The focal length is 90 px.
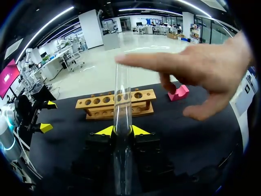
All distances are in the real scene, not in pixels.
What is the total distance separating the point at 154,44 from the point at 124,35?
2641mm

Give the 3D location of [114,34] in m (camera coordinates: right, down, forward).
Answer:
(-0.427, -2.483, 2.854)

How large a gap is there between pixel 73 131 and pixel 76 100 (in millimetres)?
161

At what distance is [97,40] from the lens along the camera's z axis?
152.08 inches

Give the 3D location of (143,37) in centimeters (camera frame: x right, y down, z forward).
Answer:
(110.4, -356.4, 433.3)

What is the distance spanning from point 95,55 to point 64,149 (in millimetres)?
3583

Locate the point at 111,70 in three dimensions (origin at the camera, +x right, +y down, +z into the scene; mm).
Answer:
(-352, -603, 2068)

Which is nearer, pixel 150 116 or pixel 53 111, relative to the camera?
pixel 150 116

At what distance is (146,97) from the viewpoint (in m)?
0.223

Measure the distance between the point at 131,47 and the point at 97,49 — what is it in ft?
6.079

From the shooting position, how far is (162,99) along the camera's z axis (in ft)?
1.016

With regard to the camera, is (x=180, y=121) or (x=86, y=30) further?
(x=86, y=30)

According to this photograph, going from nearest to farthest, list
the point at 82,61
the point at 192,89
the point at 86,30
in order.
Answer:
1. the point at 192,89
2. the point at 82,61
3. the point at 86,30

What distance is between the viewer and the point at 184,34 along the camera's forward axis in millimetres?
3611

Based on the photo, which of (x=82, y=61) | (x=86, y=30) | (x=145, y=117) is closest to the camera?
(x=145, y=117)

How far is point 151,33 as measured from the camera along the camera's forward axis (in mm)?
4767

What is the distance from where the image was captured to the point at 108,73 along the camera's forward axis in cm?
200.6

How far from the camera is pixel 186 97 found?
29.8 centimetres

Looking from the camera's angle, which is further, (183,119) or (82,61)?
(82,61)

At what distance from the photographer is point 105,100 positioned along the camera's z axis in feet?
0.802

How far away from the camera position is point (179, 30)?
3.763m

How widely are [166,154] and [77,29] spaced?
21.071ft

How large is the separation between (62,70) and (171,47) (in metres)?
4.725
